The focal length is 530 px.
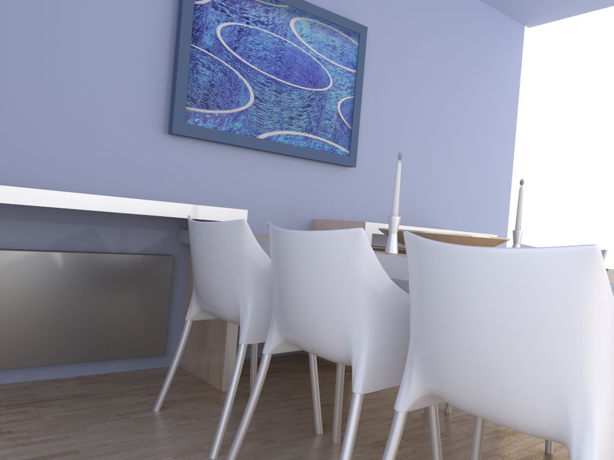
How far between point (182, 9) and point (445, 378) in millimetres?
2247

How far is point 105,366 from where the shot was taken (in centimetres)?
256

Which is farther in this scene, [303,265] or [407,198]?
[407,198]

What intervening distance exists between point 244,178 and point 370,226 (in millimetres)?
756

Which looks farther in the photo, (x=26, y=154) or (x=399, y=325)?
(x=26, y=154)

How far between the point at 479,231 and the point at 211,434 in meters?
3.12

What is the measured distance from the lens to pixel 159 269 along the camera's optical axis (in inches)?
103

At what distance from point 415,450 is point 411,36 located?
2858 mm

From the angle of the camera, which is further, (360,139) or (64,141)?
(360,139)

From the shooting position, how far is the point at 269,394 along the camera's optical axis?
96.4 inches

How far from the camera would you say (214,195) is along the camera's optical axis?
9.43 feet

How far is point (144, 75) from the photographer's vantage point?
260 centimetres

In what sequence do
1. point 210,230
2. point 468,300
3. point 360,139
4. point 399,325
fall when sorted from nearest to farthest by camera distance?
point 468,300 → point 399,325 → point 210,230 → point 360,139

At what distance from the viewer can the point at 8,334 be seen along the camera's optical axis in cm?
223

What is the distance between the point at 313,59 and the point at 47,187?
165cm

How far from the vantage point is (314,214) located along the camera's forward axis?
10.9 ft

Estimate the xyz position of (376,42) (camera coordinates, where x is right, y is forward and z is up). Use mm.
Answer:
(463, 3555, 1257)

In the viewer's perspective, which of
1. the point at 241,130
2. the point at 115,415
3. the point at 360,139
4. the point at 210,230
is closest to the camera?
the point at 210,230

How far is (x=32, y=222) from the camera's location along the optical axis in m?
2.33

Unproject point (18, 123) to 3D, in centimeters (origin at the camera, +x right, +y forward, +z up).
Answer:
(-124, 228, 46)

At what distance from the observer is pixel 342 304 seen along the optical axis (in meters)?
1.41

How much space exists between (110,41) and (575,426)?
2.43 meters

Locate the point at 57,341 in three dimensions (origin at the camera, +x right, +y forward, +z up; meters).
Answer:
(-1.10, 2.35, -0.49)
